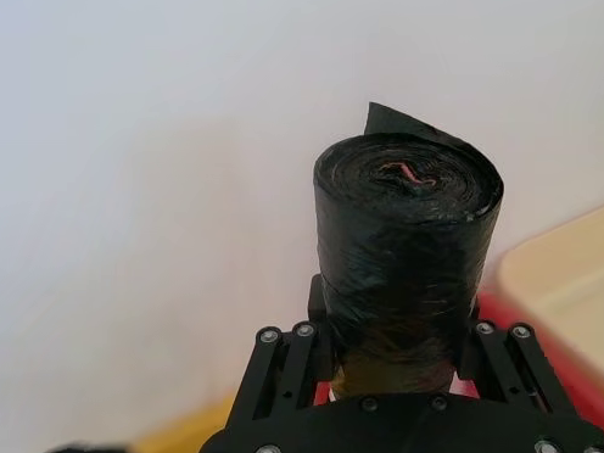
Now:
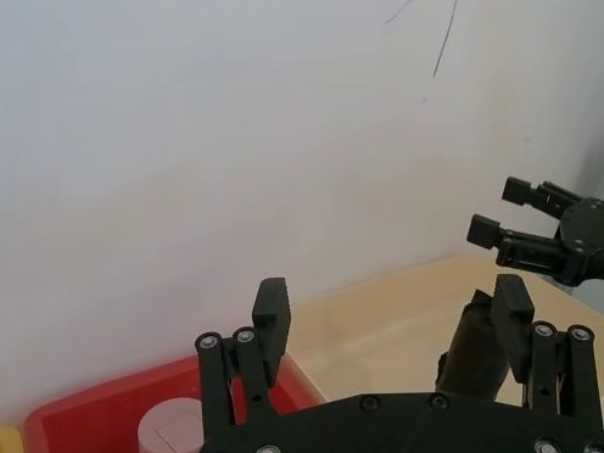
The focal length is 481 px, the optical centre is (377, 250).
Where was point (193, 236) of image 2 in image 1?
hidden
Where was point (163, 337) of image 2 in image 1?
hidden
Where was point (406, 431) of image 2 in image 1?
on the gripper
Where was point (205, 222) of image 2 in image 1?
hidden
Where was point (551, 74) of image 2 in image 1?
out of view
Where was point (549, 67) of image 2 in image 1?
out of view
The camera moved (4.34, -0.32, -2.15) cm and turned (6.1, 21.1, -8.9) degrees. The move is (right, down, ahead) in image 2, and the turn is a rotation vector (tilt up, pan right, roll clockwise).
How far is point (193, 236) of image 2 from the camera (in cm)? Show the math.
Same point in image 1: hidden, so can't triangulate
Estimated depth: about 37.4 cm
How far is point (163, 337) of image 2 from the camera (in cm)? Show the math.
Same point in image 1: hidden, so can't triangulate
Estimated depth: about 39.3 cm
